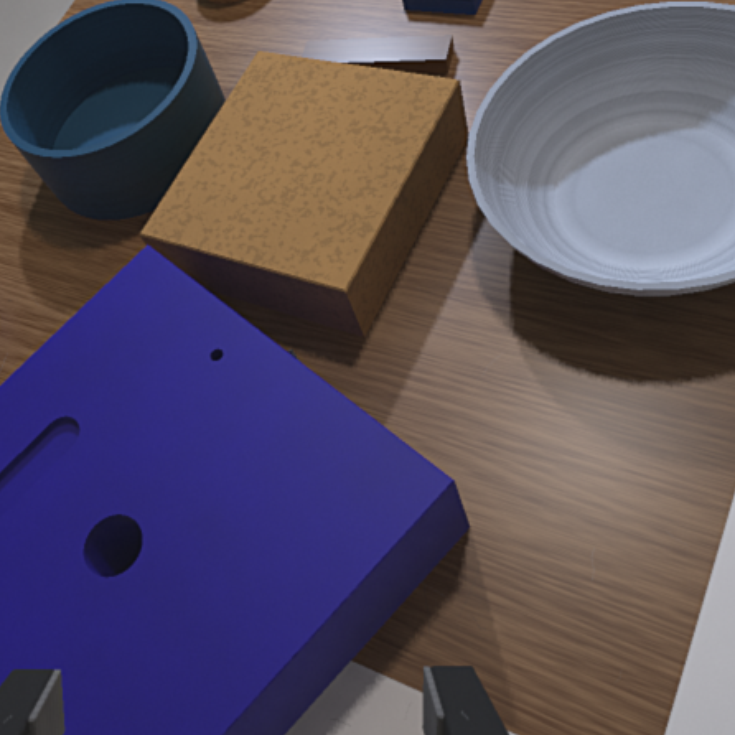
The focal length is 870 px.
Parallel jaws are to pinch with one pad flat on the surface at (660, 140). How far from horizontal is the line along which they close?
89 deg
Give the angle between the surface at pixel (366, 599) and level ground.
90 deg
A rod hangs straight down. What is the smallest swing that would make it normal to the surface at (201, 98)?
90 deg
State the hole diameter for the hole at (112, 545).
0.023 m
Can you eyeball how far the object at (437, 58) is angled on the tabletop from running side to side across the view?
13 deg
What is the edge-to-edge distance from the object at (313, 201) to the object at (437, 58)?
0.020 m
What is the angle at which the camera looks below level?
58 deg
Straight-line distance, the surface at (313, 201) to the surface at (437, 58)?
0.117 m
